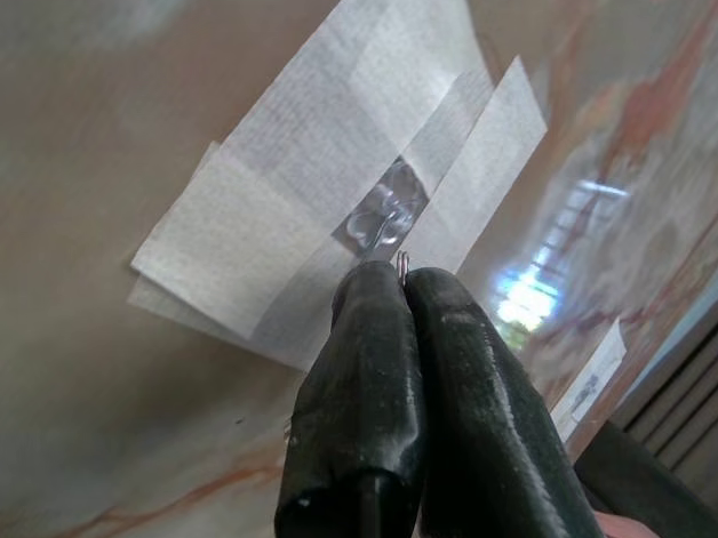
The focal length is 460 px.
**Let me know the depth of the spot at 185,41.**
7.6 centimetres

**What's farther from the viewpoint: the spot at 582,360 or the spot at 71,482?**
the spot at 582,360

**How far is it from the spot at 185,41 over to the spot at 582,360?**
34.3 centimetres

**I want the one farther from the camera, the spot at 106,261 or the spot at 480,38.**
the spot at 480,38

**does the spot at 104,403 exceed 6.1 centimetres in distance from the camera
Reply YES or NO.**
YES

**For this image, is the spot at 237,146 less than 4 centimetres away from the camera? Reply YES or NO.**
NO

